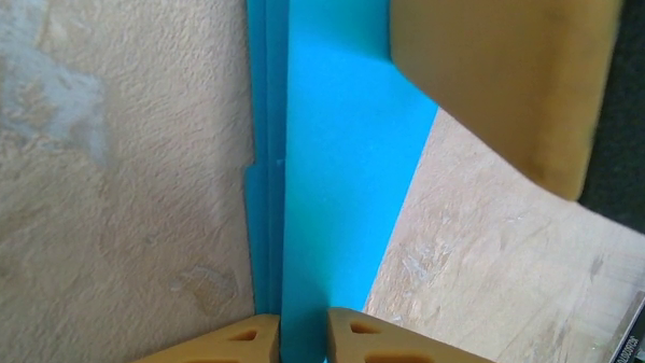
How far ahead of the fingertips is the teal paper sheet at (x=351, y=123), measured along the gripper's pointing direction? 0.4 inches
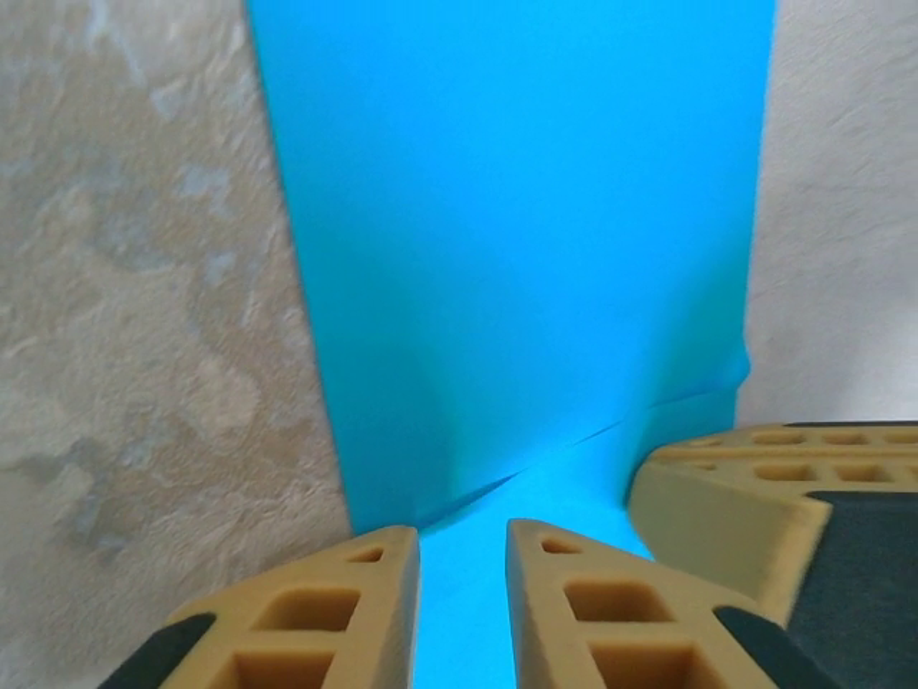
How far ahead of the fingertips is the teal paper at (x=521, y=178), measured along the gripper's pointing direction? 0.9 inches
